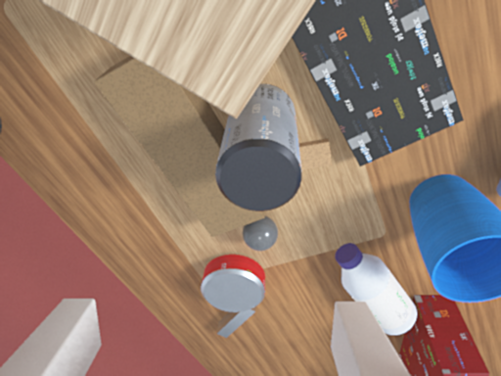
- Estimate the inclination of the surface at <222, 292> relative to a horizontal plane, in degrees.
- 0°.
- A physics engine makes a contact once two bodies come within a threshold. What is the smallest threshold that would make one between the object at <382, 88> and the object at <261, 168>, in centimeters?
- 2.9 cm.
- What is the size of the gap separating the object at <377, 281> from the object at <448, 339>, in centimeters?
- 1.1 cm.
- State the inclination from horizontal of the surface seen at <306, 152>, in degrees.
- 1°.
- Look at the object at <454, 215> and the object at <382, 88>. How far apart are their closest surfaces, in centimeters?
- 6.0 cm.
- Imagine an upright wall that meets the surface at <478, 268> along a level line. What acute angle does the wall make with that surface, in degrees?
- 3°.
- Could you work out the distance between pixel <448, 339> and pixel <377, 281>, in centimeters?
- 12.8 cm.
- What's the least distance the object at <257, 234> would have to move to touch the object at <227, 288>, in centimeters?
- 3.9 cm.
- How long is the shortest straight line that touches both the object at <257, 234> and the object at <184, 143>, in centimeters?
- 1.2 cm.
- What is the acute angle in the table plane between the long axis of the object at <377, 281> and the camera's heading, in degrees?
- 40°.
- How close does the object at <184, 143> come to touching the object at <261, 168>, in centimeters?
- 1.0 cm.
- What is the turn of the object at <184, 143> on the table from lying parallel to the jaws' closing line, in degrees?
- 62°.
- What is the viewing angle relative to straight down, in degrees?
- 35°.
